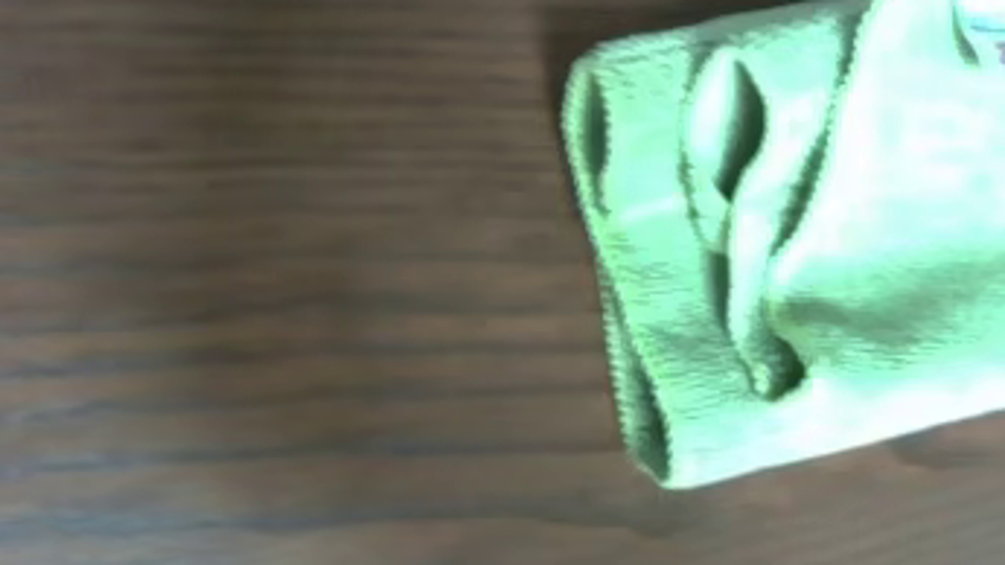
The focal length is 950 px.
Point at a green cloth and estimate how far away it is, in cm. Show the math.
Position in the image: (854, 155)
Edge pixels: (814, 5), (918, 429)
Apparent span = √((918 − 814)² + (429 − 5)²) = 437 px
True span ≈ 10.9 cm
Distance = focal length × true span ÷ apparent span = 950 × 10.9 ÷ 437 = 23.7 cm
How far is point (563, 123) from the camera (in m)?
0.241
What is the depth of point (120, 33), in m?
0.206
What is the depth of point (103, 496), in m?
0.196
